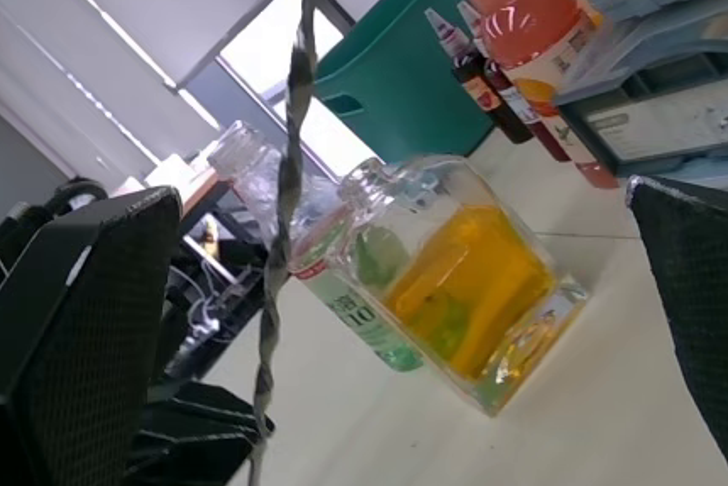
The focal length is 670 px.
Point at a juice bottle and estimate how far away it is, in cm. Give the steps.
Pixel: (539, 33)
Edge pixels: (508, 77), (588, 15)
Span in the image = √((588 - 508)² + (77 - 15)²) = 101 px
Actual span ≈ 6.1 cm
Depth = focal length × actual span / span in the image = 670 × 6.1 / 101 = 40.5 cm
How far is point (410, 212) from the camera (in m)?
0.35
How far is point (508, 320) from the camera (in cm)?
35.3
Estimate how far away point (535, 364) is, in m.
0.36
